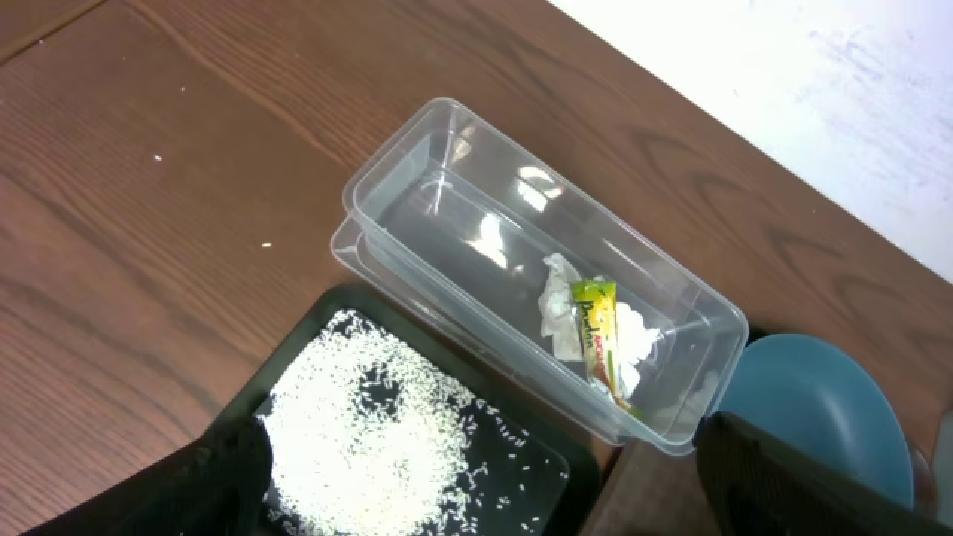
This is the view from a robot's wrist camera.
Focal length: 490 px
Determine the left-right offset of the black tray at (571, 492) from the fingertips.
78 mm to the right.
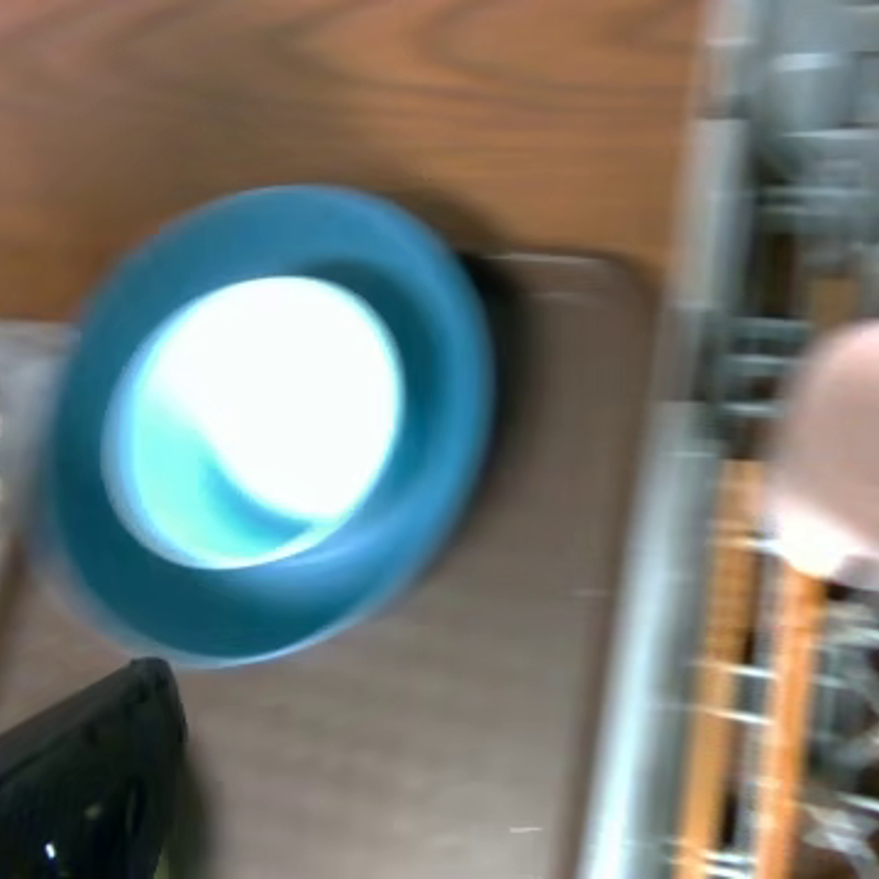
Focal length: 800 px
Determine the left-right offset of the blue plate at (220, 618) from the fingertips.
134 mm to the left.
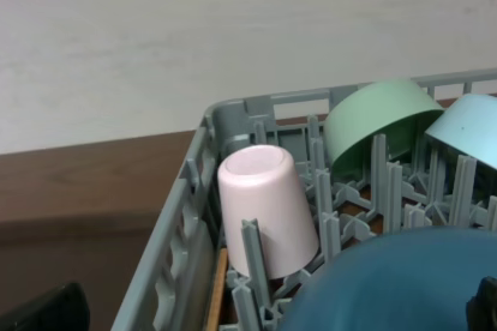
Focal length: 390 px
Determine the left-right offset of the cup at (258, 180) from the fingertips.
10 mm to the left.
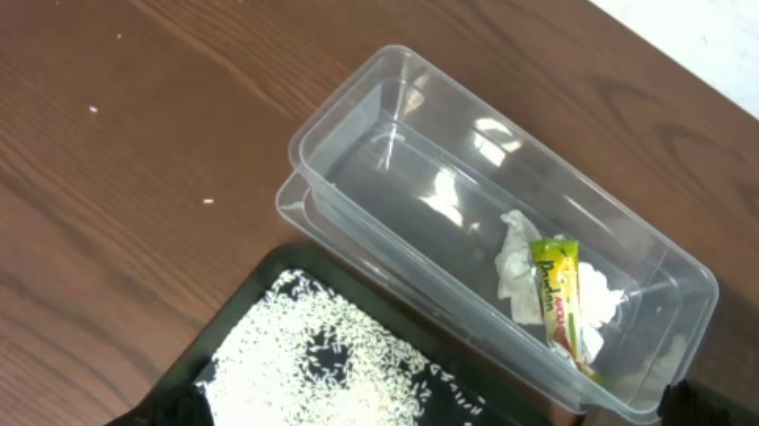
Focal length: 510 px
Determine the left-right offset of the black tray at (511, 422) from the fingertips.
65 mm to the right.
